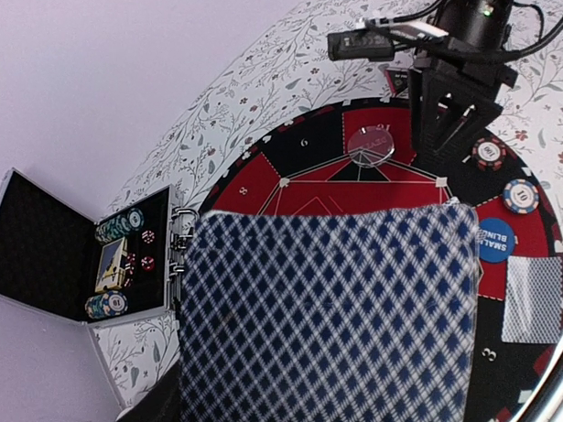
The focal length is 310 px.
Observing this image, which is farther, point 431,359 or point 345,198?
point 345,198

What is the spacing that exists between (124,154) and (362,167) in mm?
476

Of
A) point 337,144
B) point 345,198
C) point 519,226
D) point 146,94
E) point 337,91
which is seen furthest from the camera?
point 146,94

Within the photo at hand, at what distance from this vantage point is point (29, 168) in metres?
0.449

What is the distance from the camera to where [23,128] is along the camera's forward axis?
410 millimetres

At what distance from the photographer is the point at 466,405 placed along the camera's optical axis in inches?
8.41

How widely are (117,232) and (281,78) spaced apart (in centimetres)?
40.1

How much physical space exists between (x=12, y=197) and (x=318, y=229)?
20.48 inches

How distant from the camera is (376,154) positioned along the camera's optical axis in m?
0.371

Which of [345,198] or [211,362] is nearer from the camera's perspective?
[211,362]

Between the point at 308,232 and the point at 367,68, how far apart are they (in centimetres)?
47.4

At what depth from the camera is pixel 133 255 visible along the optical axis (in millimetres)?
468

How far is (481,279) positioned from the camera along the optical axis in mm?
259

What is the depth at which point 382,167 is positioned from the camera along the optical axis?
1.193 feet

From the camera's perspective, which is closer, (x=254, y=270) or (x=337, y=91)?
(x=254, y=270)

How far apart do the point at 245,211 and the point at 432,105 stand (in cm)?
28.6

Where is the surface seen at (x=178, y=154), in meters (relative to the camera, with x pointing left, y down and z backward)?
(0.197, -0.108, -0.566)

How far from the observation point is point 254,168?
1.491 ft

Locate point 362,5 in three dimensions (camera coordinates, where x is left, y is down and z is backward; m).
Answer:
(-0.172, -0.432, -0.546)

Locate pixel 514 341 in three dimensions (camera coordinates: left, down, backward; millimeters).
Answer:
(-217, 124, -217)

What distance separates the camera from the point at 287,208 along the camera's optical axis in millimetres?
398

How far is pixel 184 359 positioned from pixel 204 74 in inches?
25.83

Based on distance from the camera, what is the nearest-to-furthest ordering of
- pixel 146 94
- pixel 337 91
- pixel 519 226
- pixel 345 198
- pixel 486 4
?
pixel 486 4 → pixel 519 226 → pixel 345 198 → pixel 337 91 → pixel 146 94
